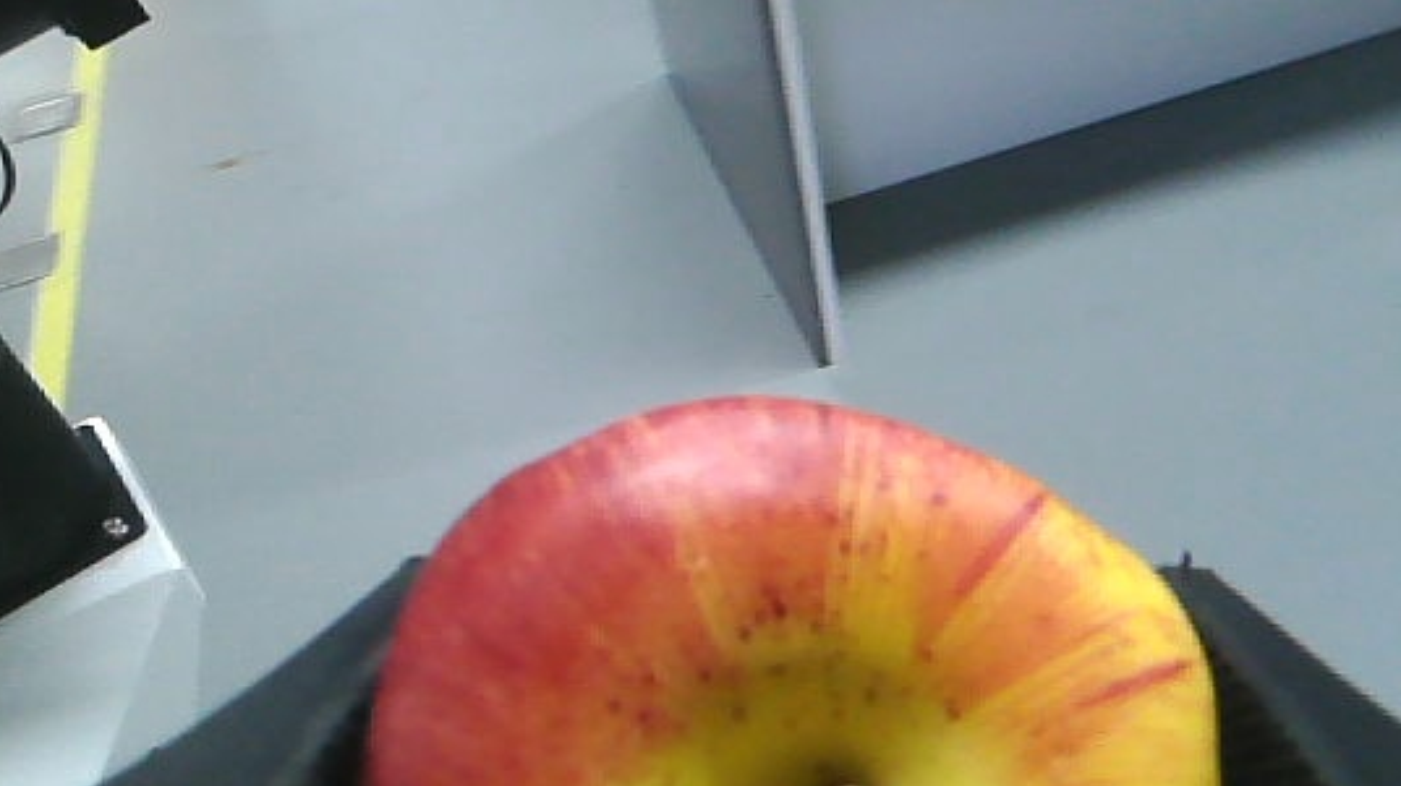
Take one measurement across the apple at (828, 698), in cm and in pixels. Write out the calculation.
Physical size ≈ 5.9 cm
Opposite edges: (377, 698), (1211, 698)
Apparent size = 1211 - 377 = 834 px
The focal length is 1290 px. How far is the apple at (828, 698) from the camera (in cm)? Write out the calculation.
Distance = focal length × physical size / apparent size = 1290 × 5.9 / 834 = 9.1 cm
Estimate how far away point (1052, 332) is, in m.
1.64
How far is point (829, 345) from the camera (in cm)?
161.0
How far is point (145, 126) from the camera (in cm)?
228.1
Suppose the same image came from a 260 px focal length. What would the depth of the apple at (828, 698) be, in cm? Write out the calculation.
Distance = focal length × physical size / apparent size = 260 × 5.9 / 834 = 1.8 cm
